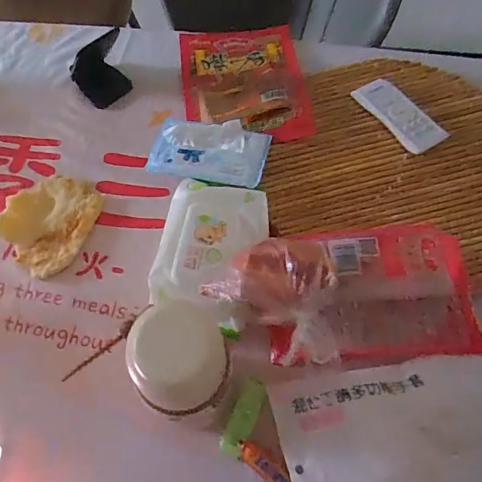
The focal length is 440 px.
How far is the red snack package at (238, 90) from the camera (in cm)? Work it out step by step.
Edge pixels: (182, 87), (306, 88)
Actual span ~ 18.8 cm
Apparent span = sqrt((306 - 182)**2 + (88 - 87)**2) = 124 px
Distance = focal length * actual span / apparent span = 440 * 18.8 / 124 = 66.7 cm
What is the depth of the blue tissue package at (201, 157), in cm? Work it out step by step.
Edge pixels: (154, 142), (266, 161)
Actual span ~ 14.9 cm
Apparent span = sqrt((266 - 154)**2 + (161 - 142)**2) = 114 px
Distance = focal length * actual span / apparent span = 440 * 14.9 / 114 = 57.5 cm
